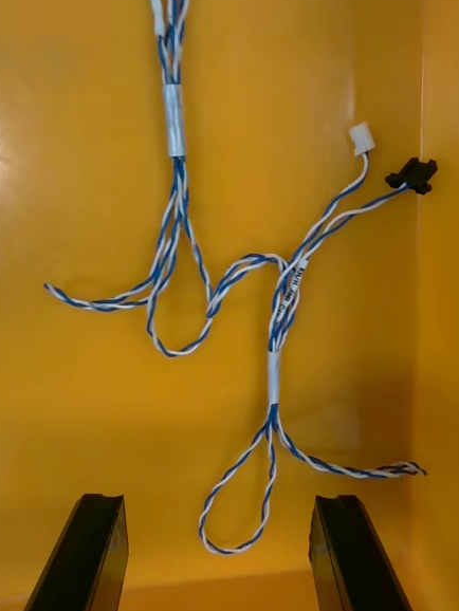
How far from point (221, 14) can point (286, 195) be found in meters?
0.055

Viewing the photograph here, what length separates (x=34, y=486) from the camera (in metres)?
0.158

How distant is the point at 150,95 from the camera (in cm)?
12.4

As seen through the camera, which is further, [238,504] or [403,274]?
[238,504]

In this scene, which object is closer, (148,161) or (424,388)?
(148,161)

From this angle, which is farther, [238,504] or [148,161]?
[238,504]

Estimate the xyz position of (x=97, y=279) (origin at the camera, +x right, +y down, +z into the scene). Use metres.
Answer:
(-0.044, -0.009, 0.138)

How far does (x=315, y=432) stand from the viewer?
0.159 metres

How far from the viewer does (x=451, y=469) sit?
14.0 cm

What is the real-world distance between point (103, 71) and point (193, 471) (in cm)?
14.1

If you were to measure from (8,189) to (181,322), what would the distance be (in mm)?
69

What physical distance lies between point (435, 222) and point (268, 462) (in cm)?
10.4

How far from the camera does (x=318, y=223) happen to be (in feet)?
0.445

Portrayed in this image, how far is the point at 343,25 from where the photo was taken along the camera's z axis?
4.82 inches

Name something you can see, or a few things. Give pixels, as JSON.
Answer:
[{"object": "twisted cable", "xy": [277, 316]}]

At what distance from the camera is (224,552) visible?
6.70 inches

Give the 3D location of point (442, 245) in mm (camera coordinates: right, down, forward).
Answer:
(66, -18, 130)

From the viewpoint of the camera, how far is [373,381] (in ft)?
0.506
